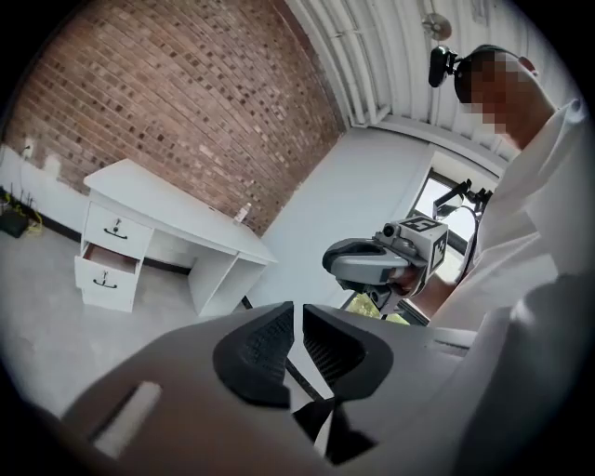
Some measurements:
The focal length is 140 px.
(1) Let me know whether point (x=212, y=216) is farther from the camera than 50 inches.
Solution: no
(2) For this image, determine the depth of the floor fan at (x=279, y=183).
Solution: not in this picture
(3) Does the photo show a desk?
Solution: yes
